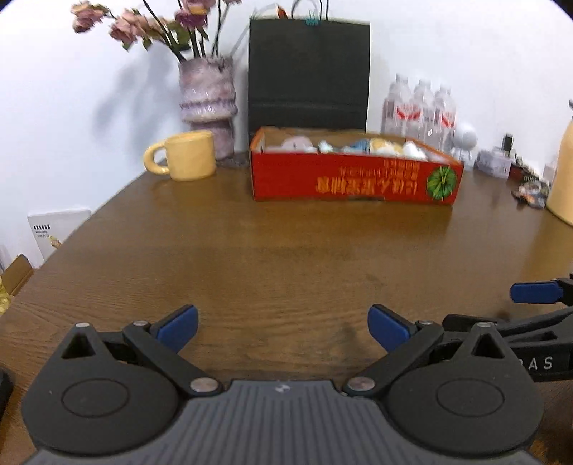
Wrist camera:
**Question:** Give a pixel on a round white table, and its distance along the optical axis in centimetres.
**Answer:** I can't tell, because I don't see any round white table.

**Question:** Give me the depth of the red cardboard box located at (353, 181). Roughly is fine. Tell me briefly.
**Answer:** The camera is separated from the red cardboard box located at (353, 181) by 35 cm.

